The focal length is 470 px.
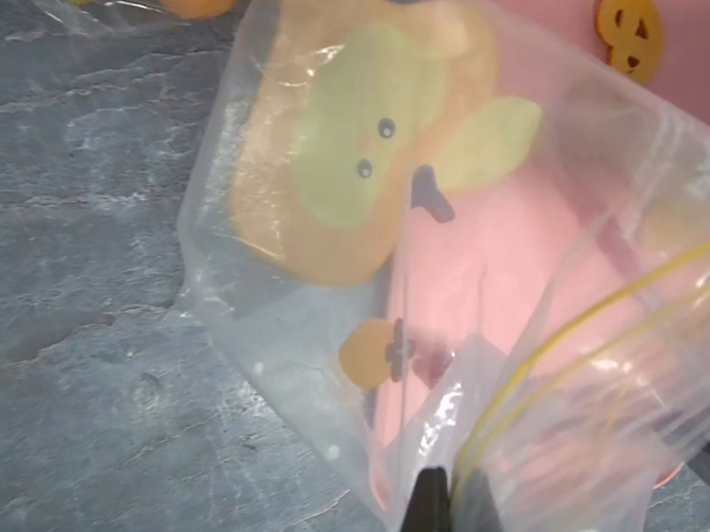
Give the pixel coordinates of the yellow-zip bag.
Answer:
[678, 274]

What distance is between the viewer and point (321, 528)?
0.269 meters

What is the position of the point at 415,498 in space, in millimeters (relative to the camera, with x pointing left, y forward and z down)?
(-12, 86, 39)

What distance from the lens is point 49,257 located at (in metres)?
0.218

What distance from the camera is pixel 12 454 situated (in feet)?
0.773

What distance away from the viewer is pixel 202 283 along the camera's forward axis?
226 millimetres

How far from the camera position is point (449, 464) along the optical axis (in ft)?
0.537

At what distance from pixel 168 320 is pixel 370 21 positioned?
15.1 cm

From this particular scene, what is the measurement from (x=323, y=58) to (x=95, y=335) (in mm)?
147

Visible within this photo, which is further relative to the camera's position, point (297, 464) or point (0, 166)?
point (297, 464)

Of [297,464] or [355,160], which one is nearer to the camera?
[355,160]

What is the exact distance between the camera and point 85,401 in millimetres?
235

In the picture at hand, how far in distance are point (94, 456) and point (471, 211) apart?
199 mm

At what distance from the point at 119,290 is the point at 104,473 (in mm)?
81

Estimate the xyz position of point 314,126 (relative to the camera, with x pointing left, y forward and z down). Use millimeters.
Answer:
(15, 203, -56)

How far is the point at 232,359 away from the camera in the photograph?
0.238 m

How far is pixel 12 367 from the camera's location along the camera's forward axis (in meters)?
0.227
